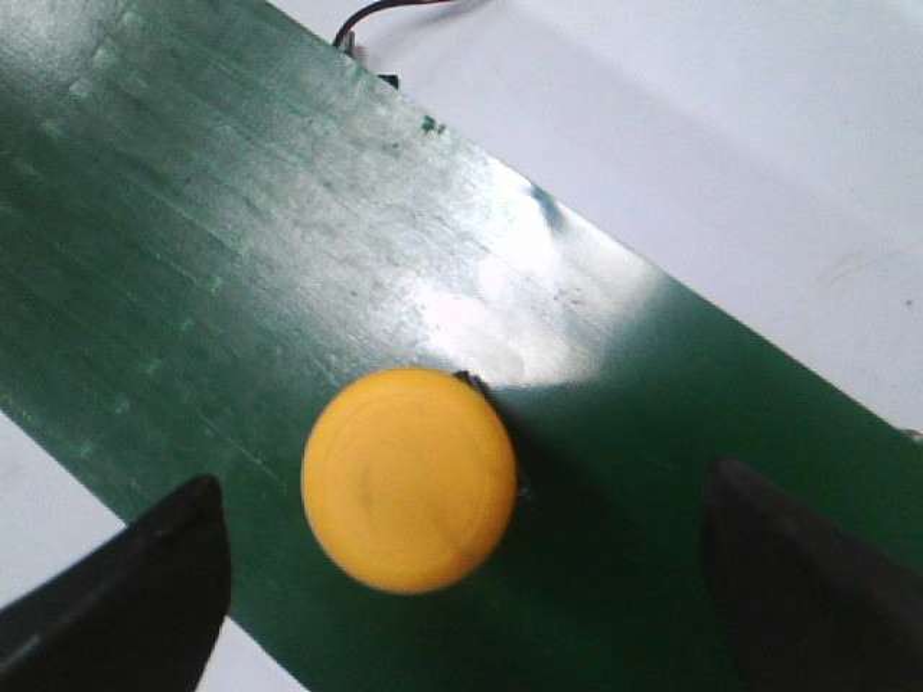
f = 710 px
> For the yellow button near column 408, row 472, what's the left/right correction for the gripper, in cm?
1.2 centimetres left
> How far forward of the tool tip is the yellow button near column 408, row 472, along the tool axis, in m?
Approximately 0.011 metres
